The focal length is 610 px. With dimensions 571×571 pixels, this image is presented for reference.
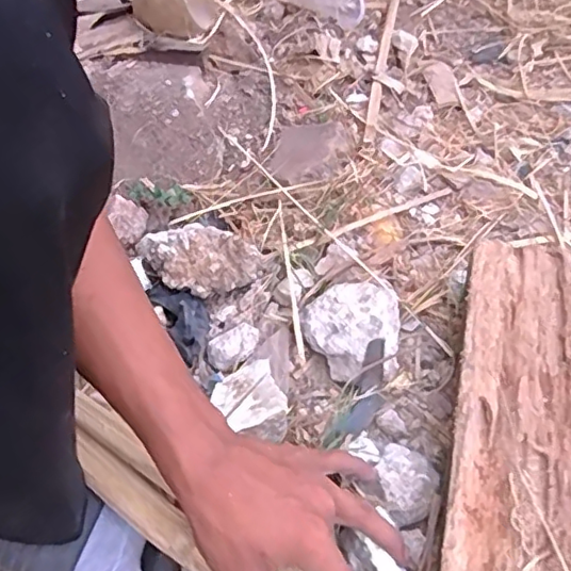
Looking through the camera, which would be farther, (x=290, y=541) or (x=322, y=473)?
(x=322, y=473)

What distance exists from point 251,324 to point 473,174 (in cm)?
29.7

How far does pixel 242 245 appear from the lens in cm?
57.6

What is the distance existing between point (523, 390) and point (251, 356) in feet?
0.713

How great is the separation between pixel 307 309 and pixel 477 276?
0.143 meters

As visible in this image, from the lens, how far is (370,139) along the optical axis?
691mm

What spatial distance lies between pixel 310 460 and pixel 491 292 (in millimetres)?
195

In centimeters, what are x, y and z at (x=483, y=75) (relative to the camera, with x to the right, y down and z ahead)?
(26.1, -27.8, 77.7)

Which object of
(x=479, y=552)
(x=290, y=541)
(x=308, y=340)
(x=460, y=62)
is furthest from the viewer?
(x=460, y=62)

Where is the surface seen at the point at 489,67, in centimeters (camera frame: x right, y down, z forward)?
(27.2, -29.0, 78.3)

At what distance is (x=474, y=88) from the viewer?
0.760 m

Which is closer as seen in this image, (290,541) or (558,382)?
(290,541)

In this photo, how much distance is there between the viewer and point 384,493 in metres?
0.449

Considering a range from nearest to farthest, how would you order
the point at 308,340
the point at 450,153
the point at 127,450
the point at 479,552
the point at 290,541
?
the point at 290,541 → the point at 479,552 → the point at 127,450 → the point at 308,340 → the point at 450,153

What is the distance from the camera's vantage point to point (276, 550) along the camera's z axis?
1.176ft

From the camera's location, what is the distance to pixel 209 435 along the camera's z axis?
0.375 metres

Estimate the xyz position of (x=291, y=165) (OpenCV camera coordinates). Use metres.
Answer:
(0.007, -0.133, 0.663)

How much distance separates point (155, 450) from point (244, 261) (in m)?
0.240

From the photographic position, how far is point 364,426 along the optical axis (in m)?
0.495

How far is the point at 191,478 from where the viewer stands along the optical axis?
36.1cm

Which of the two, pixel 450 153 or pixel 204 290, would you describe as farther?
pixel 450 153

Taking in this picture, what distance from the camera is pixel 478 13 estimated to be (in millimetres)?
865

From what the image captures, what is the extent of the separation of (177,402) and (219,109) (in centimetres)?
48.4
